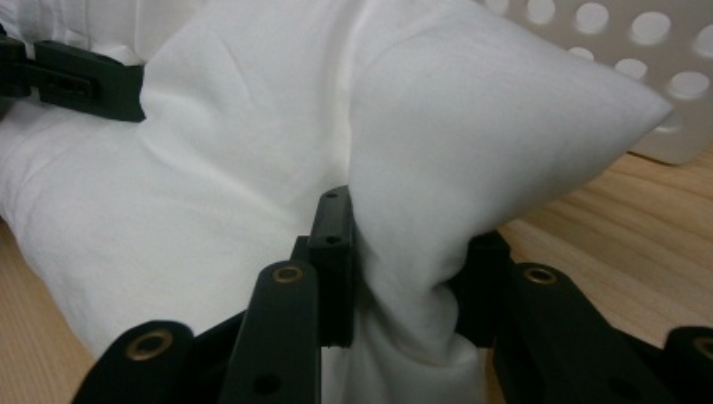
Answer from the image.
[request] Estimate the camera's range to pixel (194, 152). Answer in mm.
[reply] 135 mm.
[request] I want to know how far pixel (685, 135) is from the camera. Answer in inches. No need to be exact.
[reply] 5 in.
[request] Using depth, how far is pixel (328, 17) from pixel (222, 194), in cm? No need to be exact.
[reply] 7 cm.
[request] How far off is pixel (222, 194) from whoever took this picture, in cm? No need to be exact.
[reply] 13 cm.
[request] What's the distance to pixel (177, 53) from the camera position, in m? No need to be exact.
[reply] 0.13 m.
